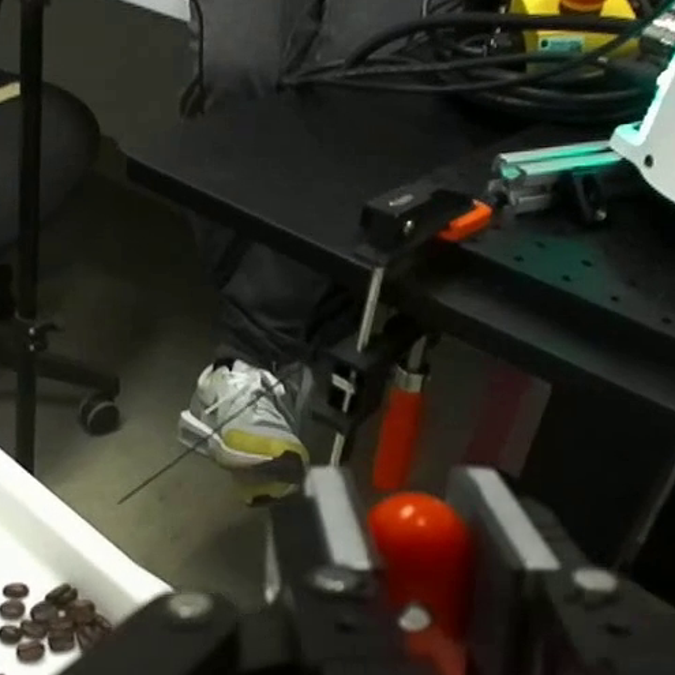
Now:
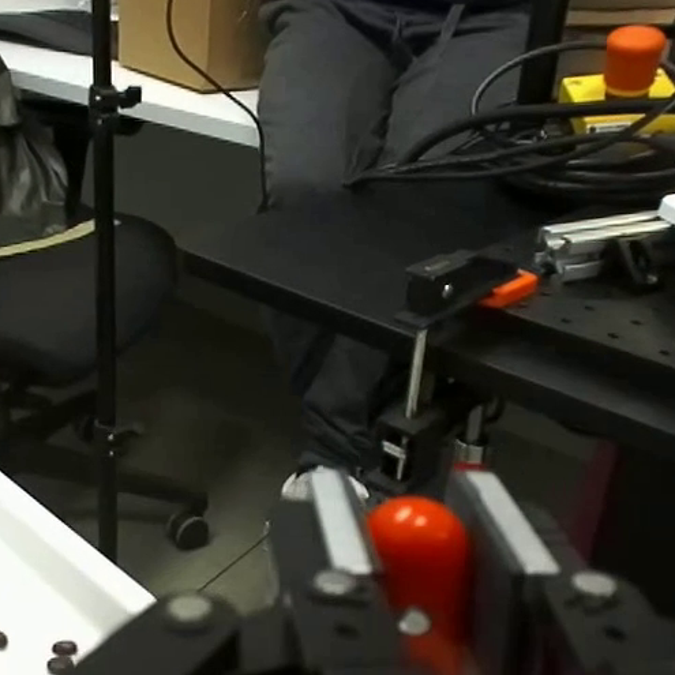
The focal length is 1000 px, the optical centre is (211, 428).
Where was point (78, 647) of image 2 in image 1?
[30, 590]
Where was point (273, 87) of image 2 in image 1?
out of view
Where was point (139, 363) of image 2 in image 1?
[50, 236]
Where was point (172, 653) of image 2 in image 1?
on the gripper
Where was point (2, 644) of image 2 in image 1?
out of view
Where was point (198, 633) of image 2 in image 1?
on the gripper
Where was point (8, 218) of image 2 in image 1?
out of view
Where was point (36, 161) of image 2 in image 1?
out of view
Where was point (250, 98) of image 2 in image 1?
out of view
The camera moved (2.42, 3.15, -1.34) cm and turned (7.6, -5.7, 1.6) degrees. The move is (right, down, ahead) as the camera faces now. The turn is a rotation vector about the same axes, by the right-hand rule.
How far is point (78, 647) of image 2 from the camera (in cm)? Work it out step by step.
In image 1: (30, 590)
Lens distortion: small
Corrected for the turn = (30, 590) rotated by (-7.6, 5.7, -1.6) degrees = (134, 731)
Shift in y = 731 − 647 = 84 px
Pixels from centre = 731 − 428 = 303 px
Depth = (focal length × move down − pixels from centre × move ahead) / shift = (1000 × 3.15 − 303 × (-1.34)) / 84 = (3150 − (-406.02)) / 84 = 3556.02 / 84 = 42.3 cm
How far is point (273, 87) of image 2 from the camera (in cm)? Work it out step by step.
In image 1: out of view, so can't triangulate
Depth ≈ 123.2 cm
